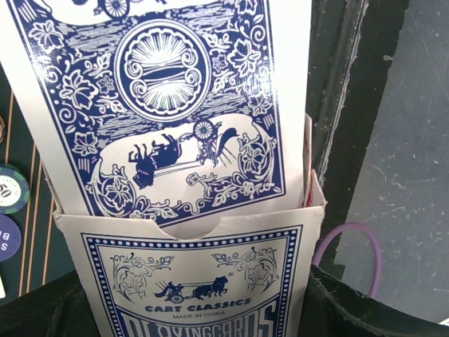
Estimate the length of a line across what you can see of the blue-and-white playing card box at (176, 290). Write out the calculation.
True size ≈ 6.5 cm
Endpoints: (96, 319), (315, 242)
Size in pixels = √((315 − 96)² + (319 − 242)²) = 232 px
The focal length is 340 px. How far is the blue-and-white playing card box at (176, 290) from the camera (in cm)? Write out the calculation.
Distance = focal length × true size / size in pixels = 340 × 6.5 / 232 = 9.5 cm
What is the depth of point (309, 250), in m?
0.089
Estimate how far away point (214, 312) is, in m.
0.078
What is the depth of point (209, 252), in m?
0.084
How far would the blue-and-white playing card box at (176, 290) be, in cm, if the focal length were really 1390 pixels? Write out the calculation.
Distance = focal length × true size / size in pixels = 1390 × 6.5 / 232 = 38.9 cm
